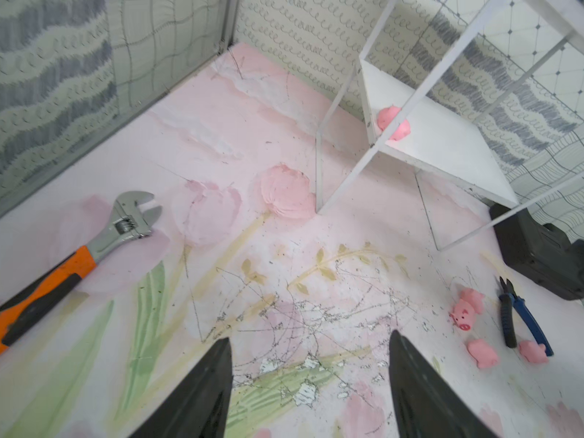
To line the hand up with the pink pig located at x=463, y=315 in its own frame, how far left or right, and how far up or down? The sideways and vertical offset from the gripper's axis to the pink pig located at x=463, y=315 is 257 mm right and 243 mm down.
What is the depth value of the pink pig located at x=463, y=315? In camera coordinates, the pink pig located at x=463, y=315 has a depth of 414 mm.
